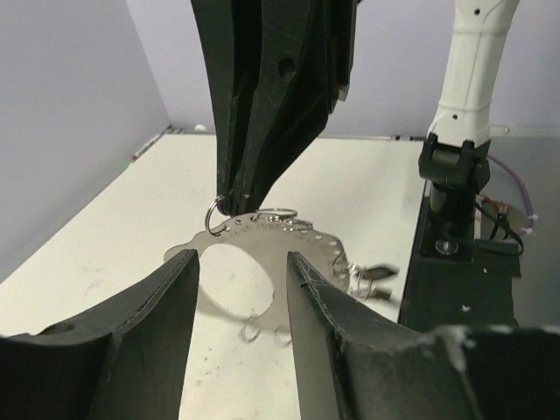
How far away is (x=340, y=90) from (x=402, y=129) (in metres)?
0.721

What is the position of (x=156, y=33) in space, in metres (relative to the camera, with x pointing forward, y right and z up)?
(0.963, -0.322, 0.457)

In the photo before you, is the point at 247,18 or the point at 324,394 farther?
the point at 247,18

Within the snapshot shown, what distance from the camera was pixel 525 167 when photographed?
69.3 cm

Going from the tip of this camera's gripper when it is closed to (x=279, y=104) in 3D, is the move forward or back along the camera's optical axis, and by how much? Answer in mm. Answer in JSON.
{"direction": "forward", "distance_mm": 24}

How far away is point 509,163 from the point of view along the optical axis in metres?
0.709

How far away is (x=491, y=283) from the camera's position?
0.516 metres

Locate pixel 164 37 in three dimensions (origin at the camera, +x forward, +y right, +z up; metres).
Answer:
(0.962, -0.301, 0.447)

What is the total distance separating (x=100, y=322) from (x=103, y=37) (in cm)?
99.7

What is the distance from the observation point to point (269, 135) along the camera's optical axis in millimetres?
181

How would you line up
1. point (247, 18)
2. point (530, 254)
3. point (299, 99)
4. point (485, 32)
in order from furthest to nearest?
point (530, 254), point (485, 32), point (299, 99), point (247, 18)

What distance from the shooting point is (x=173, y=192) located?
2.716 feet

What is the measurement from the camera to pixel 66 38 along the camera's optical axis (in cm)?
79.3

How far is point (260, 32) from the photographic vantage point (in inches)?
7.06

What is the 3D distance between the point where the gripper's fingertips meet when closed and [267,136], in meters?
0.063

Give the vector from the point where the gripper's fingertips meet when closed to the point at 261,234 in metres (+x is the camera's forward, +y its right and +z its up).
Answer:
(0.048, 0.005, 0.006)

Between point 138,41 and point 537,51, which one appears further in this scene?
point 138,41

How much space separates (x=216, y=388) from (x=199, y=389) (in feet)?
0.075

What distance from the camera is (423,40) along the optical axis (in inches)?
29.54

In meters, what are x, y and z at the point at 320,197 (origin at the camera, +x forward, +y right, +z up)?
(0.724, 0.075, 0.024)

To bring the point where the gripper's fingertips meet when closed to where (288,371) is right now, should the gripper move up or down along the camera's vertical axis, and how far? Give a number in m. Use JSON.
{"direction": "down", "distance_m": 0.181}

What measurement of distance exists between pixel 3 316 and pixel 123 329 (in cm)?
72.4

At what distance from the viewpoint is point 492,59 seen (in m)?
0.450

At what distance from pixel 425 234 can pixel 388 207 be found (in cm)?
9.2

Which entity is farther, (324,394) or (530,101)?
(530,101)

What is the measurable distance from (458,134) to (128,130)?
2.674 feet

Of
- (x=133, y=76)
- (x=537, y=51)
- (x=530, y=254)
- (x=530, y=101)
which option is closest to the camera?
(x=530, y=254)
